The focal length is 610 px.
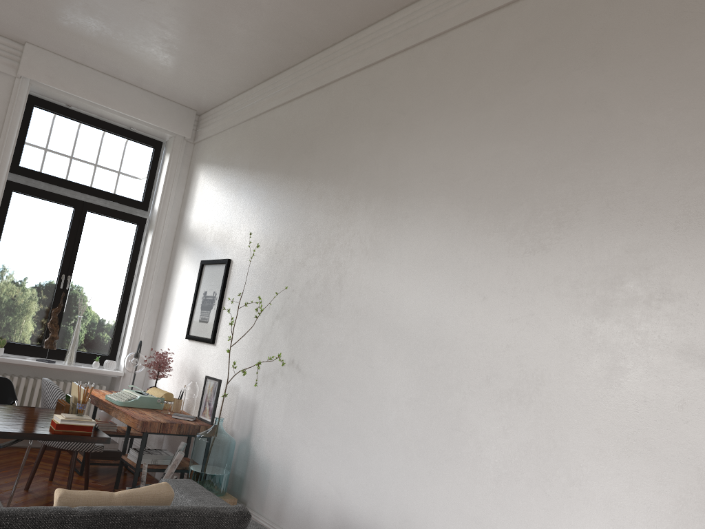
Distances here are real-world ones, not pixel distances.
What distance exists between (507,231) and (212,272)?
11.7 feet

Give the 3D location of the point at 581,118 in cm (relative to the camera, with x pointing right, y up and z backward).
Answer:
(113, 79, -302)

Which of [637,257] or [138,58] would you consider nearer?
[637,257]

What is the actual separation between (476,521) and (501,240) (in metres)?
1.43

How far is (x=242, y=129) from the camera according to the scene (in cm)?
623

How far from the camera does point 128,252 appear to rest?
7050 millimetres

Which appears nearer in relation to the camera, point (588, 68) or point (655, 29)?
point (655, 29)

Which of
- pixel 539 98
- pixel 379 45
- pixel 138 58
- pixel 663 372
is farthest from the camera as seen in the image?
pixel 138 58

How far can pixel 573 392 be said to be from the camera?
2740mm

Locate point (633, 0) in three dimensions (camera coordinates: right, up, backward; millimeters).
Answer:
(1350, 1334, -2936)

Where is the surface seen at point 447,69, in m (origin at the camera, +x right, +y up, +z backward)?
(0.61, 1.33, -3.91)

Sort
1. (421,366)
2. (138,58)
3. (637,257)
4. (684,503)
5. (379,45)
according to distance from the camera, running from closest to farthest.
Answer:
(684,503)
(637,257)
(421,366)
(379,45)
(138,58)

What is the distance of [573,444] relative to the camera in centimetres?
269

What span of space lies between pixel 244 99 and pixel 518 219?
3.99 meters

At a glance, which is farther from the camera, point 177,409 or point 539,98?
point 177,409

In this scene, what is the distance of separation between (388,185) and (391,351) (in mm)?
1142

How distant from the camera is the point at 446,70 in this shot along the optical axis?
391 centimetres

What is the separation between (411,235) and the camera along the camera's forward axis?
384 centimetres

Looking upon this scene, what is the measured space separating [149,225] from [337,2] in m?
3.79

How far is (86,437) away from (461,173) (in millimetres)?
2711

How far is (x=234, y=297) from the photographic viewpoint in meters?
5.57

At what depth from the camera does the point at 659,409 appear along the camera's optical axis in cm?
243

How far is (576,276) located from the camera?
285 cm
